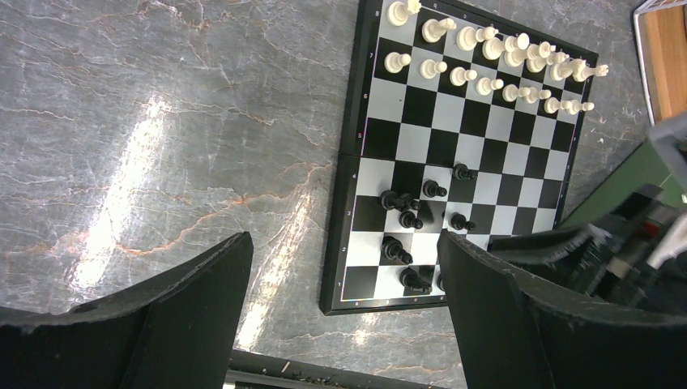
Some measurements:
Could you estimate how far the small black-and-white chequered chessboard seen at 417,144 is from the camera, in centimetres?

The small black-and-white chequered chessboard seen at 417,144 has a depth from the camera of 30.9 centimetres.

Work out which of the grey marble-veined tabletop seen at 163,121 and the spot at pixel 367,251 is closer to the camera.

When the grey marble-veined tabletop seen at 163,121 and the spot at pixel 367,251 are compared by distance to the camera, the closer is the grey marble-veined tabletop seen at 163,121.

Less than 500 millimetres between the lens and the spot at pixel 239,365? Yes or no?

Yes.

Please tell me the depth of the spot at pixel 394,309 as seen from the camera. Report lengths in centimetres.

Seen from the camera, the spot at pixel 394,309 lies at a depth of 33.4 centimetres.

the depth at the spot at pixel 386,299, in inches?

The spot at pixel 386,299 has a depth from the camera of 12.9 inches.

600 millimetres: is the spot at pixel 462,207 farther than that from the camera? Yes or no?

No.

